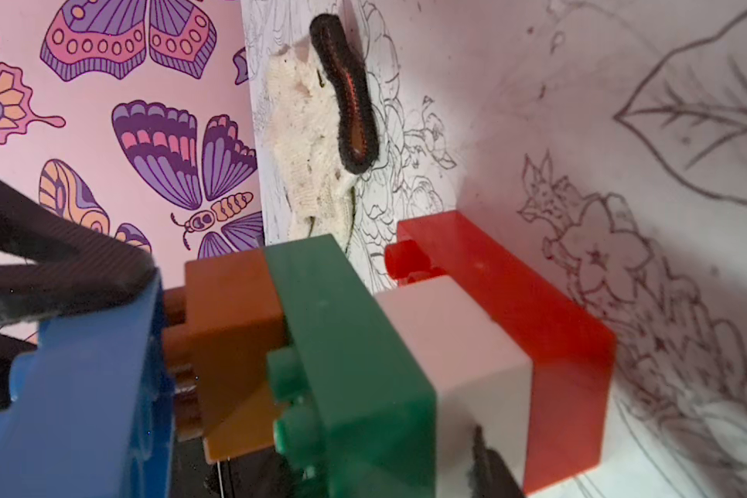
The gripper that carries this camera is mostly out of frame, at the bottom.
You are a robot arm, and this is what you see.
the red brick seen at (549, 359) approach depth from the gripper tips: 8 millimetres
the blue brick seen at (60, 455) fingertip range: 53 millimetres
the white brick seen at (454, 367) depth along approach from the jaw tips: 6 millimetres
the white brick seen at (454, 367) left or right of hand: Right
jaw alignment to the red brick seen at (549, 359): 29 millimetres to the right, then 20 millimetres up
